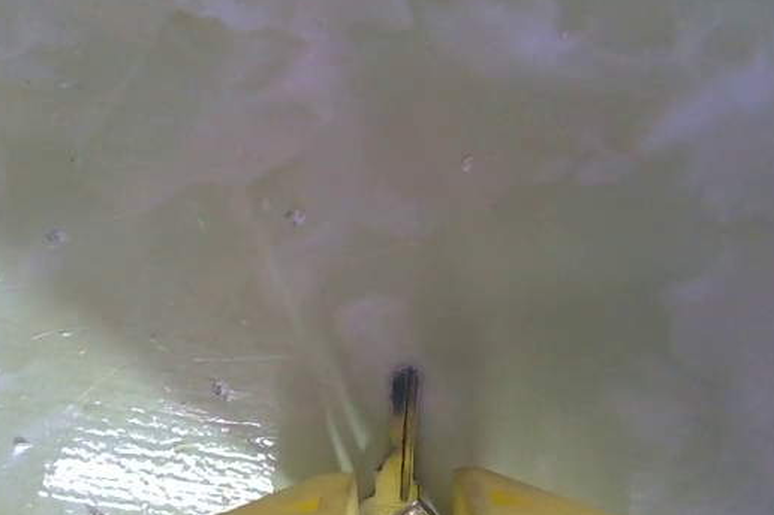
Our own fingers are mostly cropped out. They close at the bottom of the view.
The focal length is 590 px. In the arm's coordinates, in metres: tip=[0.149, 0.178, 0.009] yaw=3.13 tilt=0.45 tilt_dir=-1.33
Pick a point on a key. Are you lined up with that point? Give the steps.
Key: pixel (403, 434)
Going straight down, the gripper lands at: (405, 495)
Gap right in the picture ≈ 0.000 m
Gap up in the picture ≈ 0.010 m
Picture right, in the arm's axes = (cos(yaw), sin(yaw)) = (cos(3.13), sin(3.13)) = (-1.000, 0.012)
Picture up, in the arm's axes = (-sin(yaw), cos(yaw)) = (-0.012, -1.000)
Move = gap right × picture right + gap up × picture up = 0.000 × (-1.000, 0.012) + 0.010 × (-0.012, -1.000) = (0.000, -0.010) m
Target = tip + move = (0.149, 0.178) + (0.000, -0.010) = (0.149, 0.168) m
Distance to move = √(0.000² + (-0.010)²) = 0.010 m
Lined up (within 0.02 m)? 0.010 < 0.02, so yes
